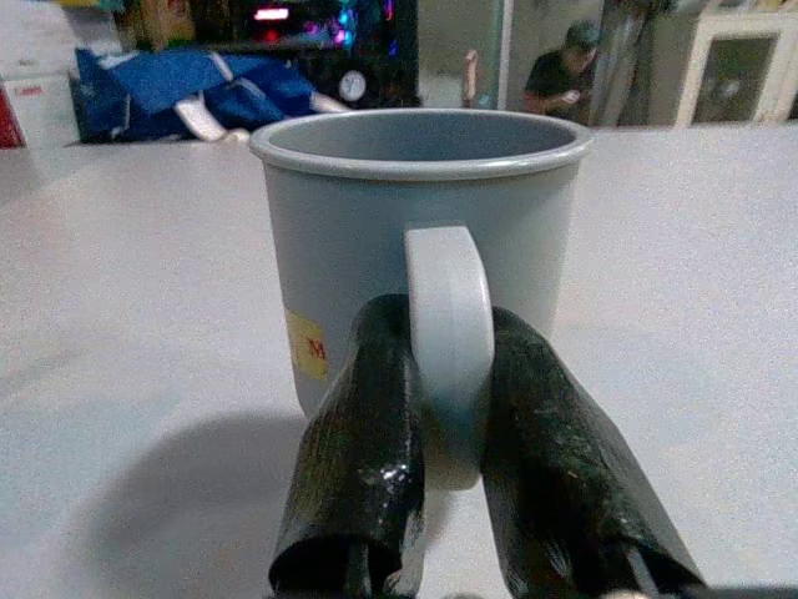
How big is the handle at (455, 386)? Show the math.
Real size ≈ 4.4 cm
Edges: (445, 227), (462, 488)
Size in pixels = √((462 - 445)² + (488 - 227)²) = 262 px
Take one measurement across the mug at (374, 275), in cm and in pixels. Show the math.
Real size ≈ 7.7 cm
Edges: (277, 255), (552, 314)
Size in pixels = √((552 - 277)² + (314 - 255)²) = 281 px
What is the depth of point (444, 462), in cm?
7.7
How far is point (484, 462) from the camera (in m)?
0.076
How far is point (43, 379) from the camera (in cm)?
22.7
